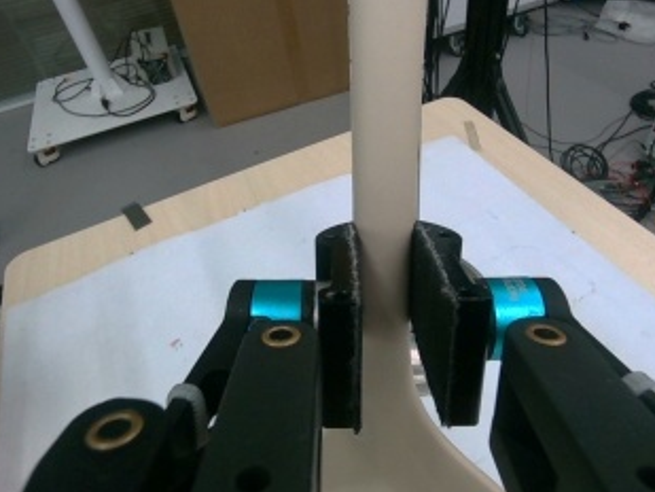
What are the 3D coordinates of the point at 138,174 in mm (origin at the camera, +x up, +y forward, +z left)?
(260, 1698, 690)

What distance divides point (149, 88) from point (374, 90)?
2.142m

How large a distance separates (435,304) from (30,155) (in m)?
2.212

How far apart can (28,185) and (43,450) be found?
1718mm

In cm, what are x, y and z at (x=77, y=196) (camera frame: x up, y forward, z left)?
(17.8, 165.5, 89.1)

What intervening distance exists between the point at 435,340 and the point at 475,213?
390 mm

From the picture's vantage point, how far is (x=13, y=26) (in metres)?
2.020

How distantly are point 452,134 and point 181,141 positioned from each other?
147.0 centimetres

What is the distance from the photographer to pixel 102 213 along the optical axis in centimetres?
156.8

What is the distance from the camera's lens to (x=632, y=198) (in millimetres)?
1325

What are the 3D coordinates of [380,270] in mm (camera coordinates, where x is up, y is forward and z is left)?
(-6, 105, -12)

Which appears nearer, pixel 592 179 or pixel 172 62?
pixel 592 179

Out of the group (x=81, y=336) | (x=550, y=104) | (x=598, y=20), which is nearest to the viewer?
(x=81, y=336)

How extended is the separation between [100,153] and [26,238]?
460mm

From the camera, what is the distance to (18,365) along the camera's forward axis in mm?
395

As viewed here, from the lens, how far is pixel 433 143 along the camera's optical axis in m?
0.541

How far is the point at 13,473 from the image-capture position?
330 millimetres

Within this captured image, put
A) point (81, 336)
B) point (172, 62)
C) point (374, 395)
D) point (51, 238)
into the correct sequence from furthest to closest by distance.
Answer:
point (172, 62), point (51, 238), point (81, 336), point (374, 395)

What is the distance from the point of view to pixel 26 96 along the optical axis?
2.209 m

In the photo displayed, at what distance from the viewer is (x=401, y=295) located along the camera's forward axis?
10.9cm

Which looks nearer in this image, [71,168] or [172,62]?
[71,168]

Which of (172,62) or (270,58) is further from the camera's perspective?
(172,62)

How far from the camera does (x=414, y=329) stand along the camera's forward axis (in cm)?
10.4
